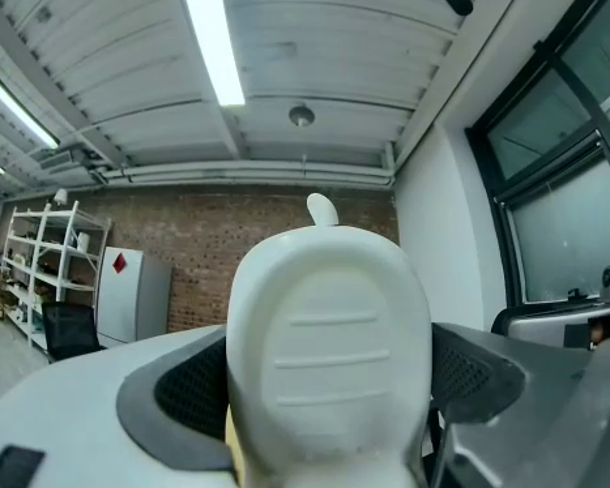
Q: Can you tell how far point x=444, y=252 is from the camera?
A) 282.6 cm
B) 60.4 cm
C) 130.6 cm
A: C
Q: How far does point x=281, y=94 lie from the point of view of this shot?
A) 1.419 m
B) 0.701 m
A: A
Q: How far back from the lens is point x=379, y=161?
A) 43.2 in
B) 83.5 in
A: B
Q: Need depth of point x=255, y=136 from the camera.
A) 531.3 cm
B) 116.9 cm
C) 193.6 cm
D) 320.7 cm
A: C
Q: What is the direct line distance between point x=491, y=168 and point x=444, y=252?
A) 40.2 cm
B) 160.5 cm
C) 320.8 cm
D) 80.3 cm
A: D
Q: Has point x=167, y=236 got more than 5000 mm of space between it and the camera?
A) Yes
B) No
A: B
